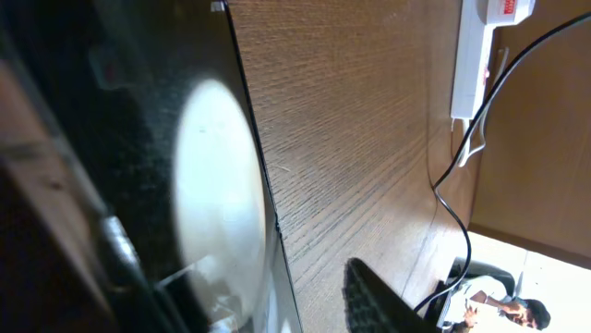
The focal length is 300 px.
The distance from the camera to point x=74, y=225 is 6.8cm.
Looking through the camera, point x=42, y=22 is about 5.8cm away.
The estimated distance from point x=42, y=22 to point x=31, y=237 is 4.4cm.
